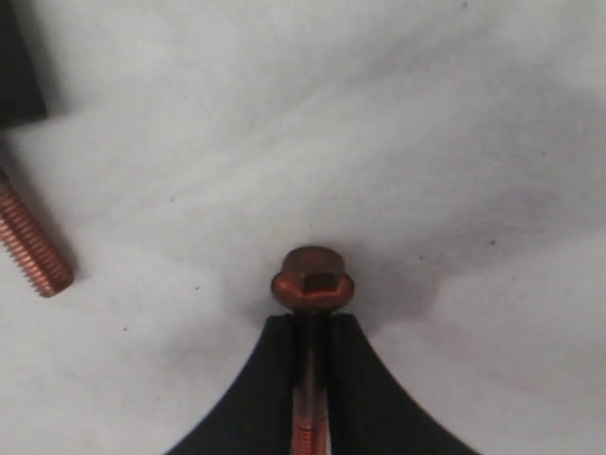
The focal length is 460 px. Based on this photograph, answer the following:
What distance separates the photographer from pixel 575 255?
0.376 feet

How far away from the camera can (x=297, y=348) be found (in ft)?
0.350

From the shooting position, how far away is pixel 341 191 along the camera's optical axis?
4.35 inches

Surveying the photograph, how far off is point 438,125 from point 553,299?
53 millimetres

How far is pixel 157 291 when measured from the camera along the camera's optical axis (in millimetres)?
118

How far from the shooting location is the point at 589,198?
11.1cm

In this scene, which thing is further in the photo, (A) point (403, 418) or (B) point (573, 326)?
(B) point (573, 326)

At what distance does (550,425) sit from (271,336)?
84 mm

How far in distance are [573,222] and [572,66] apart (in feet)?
0.118

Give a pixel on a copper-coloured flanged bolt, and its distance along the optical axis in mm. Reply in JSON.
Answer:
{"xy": [312, 282], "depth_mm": 102}

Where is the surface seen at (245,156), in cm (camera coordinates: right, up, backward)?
(-1.5, 1.2, -10.8)

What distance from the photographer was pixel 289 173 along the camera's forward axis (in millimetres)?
110

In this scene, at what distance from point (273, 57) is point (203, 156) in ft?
0.090

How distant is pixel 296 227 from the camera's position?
11.3 cm

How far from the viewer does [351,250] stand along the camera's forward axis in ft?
0.376

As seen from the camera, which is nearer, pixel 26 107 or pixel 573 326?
pixel 26 107

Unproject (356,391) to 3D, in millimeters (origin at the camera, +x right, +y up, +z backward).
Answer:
(8, -32, -81)

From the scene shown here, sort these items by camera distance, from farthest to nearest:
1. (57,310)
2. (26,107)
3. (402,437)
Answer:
(57,310)
(26,107)
(402,437)
